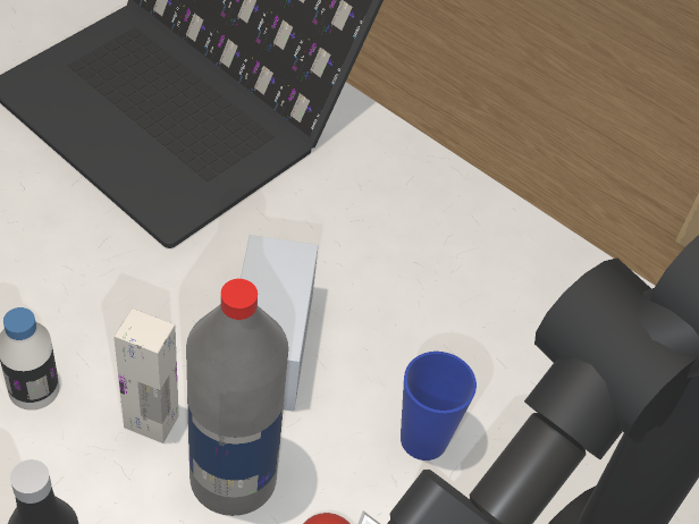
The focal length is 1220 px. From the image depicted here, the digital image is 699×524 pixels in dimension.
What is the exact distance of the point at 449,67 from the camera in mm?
2701

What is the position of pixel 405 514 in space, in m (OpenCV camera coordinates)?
(0.037, 0.165, 0.792)

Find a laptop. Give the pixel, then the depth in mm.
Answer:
(199, 79), 1553 mm

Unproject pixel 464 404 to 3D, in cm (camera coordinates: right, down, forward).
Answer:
(11.1, 13.7, 117.0)

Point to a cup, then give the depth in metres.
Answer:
(434, 390), 1.246 metres

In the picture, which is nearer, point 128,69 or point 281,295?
point 281,295

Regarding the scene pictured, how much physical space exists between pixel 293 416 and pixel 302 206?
291 millimetres

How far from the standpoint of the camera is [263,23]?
1.506 meters

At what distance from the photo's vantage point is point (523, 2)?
9.386 feet

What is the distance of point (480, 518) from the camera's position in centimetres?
79.2

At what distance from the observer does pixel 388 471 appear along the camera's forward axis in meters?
1.245

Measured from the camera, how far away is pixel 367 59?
8.834 ft

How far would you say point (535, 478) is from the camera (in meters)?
0.791

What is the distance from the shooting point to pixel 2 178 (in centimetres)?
143.9

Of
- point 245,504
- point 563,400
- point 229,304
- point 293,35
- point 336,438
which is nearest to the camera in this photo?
point 563,400

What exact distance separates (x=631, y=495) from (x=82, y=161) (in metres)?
0.806

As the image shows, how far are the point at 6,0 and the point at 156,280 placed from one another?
1.688 ft

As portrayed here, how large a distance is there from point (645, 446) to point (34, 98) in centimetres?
93.5

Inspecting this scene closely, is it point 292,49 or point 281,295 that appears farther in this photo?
point 292,49

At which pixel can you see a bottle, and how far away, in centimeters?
(235,402), 103.0 centimeters
